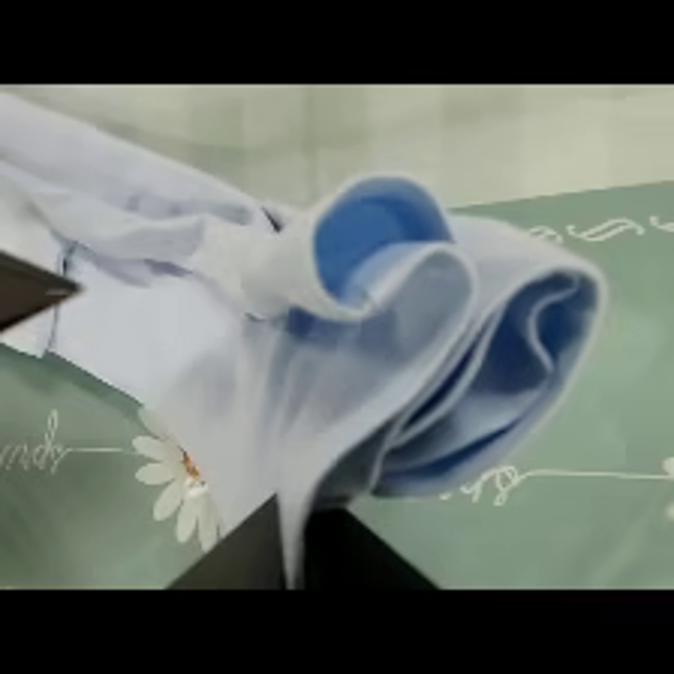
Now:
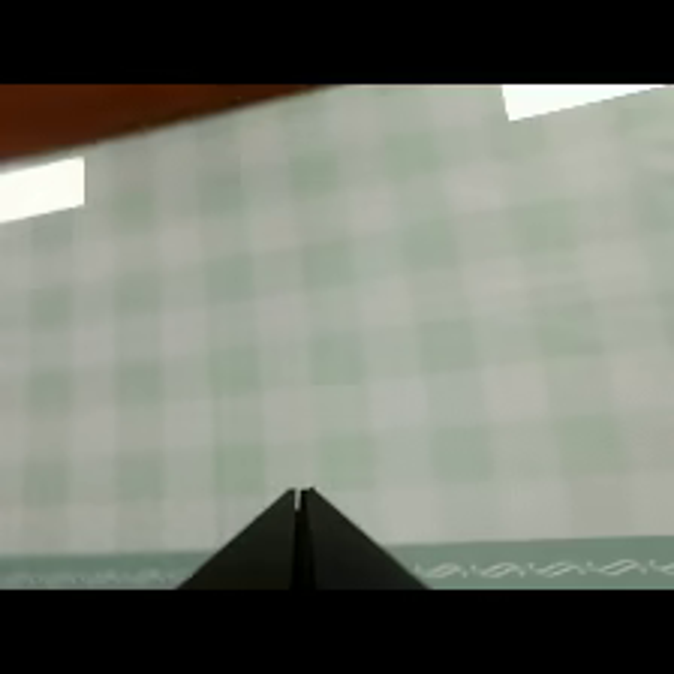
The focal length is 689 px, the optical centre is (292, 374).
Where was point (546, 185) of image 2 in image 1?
out of view
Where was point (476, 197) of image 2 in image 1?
out of view
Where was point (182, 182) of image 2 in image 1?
out of view
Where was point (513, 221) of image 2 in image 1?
out of view
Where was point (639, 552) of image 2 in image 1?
out of view
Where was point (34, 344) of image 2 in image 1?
out of view
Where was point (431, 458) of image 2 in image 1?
out of view
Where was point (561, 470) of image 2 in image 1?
out of view
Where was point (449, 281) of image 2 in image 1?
out of view
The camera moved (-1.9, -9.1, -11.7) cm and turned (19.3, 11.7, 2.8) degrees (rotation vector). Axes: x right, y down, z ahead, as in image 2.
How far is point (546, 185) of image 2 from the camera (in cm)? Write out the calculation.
Match in image 1: out of view, so can't triangulate
Estimated depth ≈ 50.6 cm
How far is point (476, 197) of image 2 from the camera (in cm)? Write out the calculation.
Match in image 1: out of view, so can't triangulate
Estimated depth ≈ 51.9 cm
